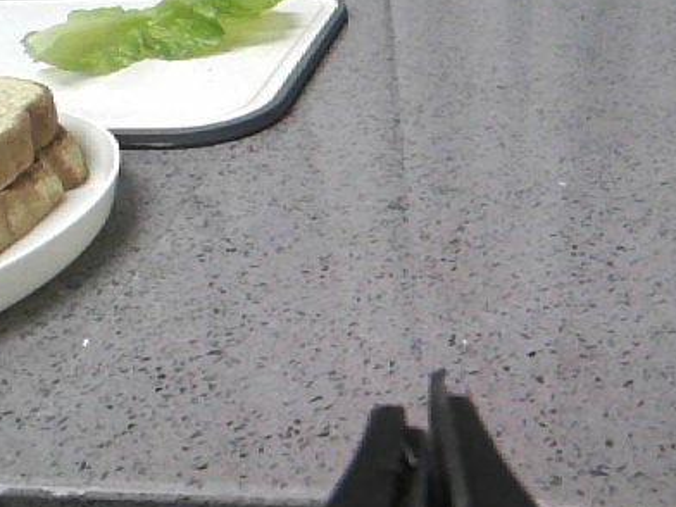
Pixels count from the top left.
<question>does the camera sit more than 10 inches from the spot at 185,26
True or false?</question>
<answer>True</answer>
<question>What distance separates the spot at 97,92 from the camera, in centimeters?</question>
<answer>45.1</answer>
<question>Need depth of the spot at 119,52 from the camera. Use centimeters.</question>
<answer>48.3</answer>
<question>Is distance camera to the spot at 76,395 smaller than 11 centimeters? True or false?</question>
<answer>False</answer>
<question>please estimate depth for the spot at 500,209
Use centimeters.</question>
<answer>31.6</answer>
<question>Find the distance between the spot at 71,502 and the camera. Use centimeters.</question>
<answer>21.6</answer>
